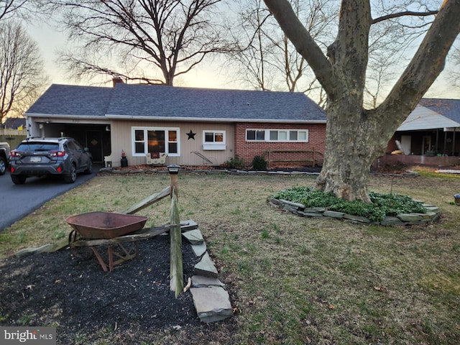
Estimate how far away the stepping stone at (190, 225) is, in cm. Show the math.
Endpoints: (180, 227), (197, 223)
True span ≈ 28.0 cm
Span in pixels = sqrt((197 - 180)^2 + (227 - 223)^2) = 17 px
Focal length ≈ 270 px
Depth = focal length * true span / span in pixels = 270 * 28.0 / 17 = 444.7 cm
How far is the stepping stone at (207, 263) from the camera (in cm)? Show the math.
Endpoints: (205, 251), (205, 276)
True span ≈ 27.2 cm
Span in pixels = 276 - 251 = 25 px
Depth = focal length * true span / span in pixels = 270 * 27.2 / 25 = 293.8 cm
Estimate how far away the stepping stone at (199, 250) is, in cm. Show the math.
Endpoints: (192, 250), (206, 246)
True span ≈ 19.8 cm
Span in pixels = sqrt((206 - 192)^2 + (250 - 246)^2) = 15 px
Depth = focal length * true span / span in pixels = 270 * 19.8 / 15 = 356.4 cm
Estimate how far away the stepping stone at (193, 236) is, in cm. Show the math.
Endpoints: (182, 236), (202, 236)
True span ≈ 29.6 cm
Span in pixels = 202 - 182 = 20 px
Depth = focal length * true span / span in pixels = 270 * 29.6 / 20 = 399.6 cm
